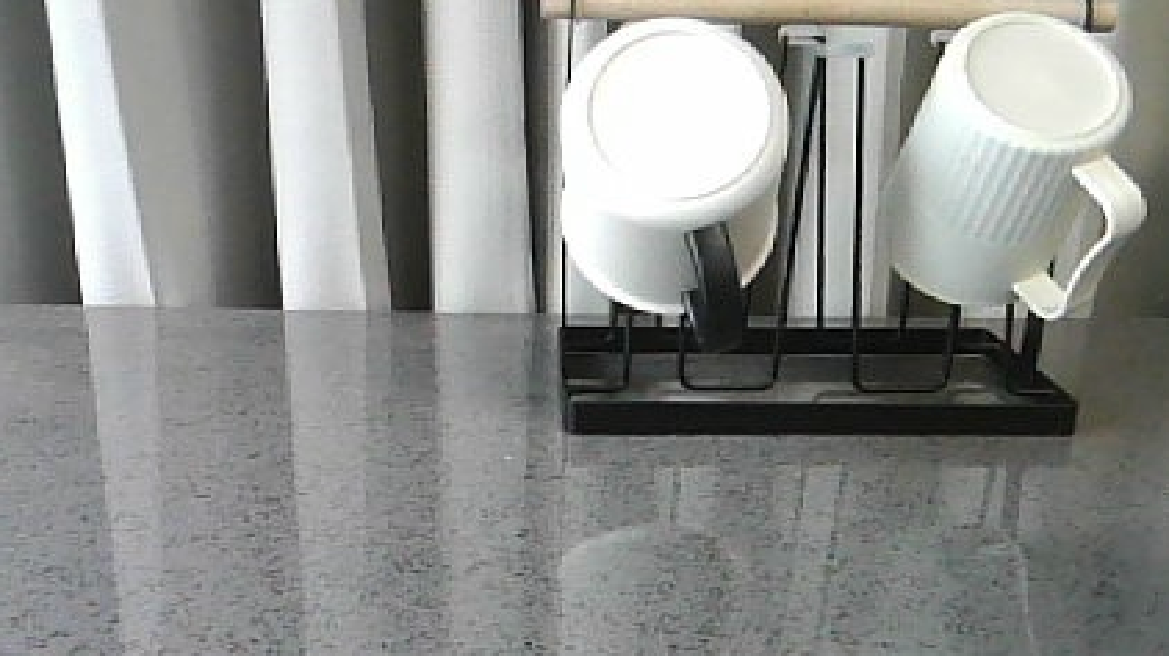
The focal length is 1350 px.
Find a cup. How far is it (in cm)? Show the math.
Pixel: (1023, 112)
Edges: (967, 305), (1088, 34)
Span in pixels = sqrt((1088 - 967)^2 + (305 - 34)^2) = 297 px
True span ≈ 11.6 cm
Distance from the camera = focal length * true span / span in pixels = 1350 * 11.6 / 297 = 52.7 cm
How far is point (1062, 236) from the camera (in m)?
0.563
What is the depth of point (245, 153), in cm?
74.7
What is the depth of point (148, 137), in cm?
71.0
